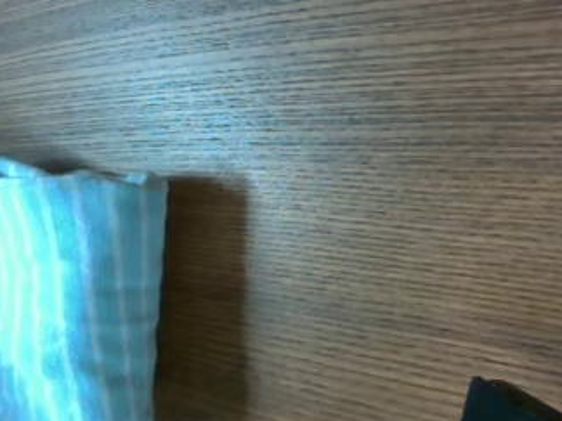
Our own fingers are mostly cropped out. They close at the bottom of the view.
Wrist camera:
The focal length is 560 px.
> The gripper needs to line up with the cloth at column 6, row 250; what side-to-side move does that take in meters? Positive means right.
-0.071
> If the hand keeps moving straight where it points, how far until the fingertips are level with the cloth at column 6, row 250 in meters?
0.085
